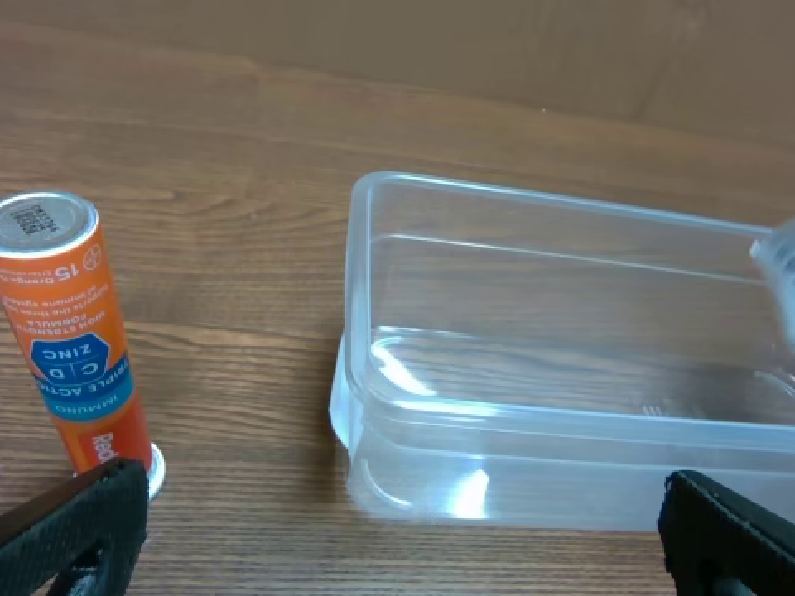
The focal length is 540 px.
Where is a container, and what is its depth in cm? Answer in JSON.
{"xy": [568, 365], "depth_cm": 32.4}
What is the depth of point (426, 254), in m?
0.27
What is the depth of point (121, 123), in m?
0.41
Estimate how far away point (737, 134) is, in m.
0.65
